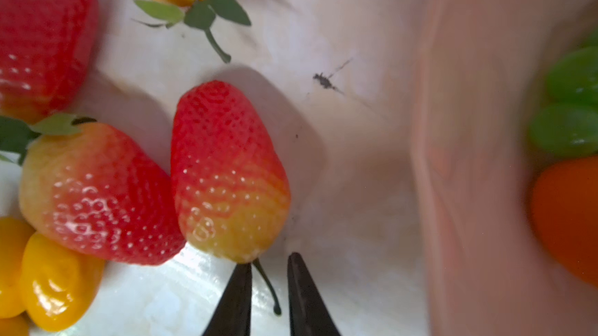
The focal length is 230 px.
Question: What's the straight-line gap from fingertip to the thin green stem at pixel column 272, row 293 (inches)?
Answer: That's about 0.7 inches.

